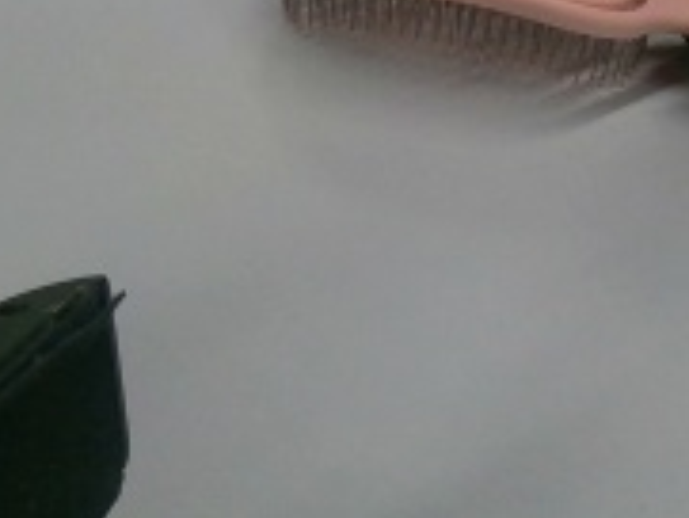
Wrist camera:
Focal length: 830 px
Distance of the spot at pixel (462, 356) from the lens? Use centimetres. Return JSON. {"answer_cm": 17.5}
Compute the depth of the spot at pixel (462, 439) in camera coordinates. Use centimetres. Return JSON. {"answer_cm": 16.1}
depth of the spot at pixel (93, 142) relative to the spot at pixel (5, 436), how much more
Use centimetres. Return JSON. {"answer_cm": 14.6}
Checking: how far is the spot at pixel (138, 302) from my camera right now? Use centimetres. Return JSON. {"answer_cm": 18.2}
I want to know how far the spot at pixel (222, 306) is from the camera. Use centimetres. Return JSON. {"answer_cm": 18.2}
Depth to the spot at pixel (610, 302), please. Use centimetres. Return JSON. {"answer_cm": 18.6}
